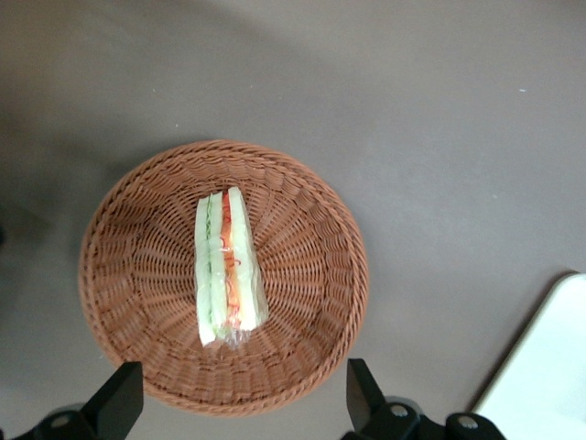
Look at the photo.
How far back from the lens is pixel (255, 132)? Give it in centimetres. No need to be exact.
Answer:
39
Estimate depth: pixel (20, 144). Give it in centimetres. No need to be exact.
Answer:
38
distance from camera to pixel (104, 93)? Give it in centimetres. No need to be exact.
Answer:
38
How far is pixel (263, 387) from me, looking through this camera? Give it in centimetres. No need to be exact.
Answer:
40
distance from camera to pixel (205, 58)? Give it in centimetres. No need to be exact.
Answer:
37
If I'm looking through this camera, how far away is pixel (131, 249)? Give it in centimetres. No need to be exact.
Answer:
39
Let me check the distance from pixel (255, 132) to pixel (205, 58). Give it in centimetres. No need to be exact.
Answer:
9
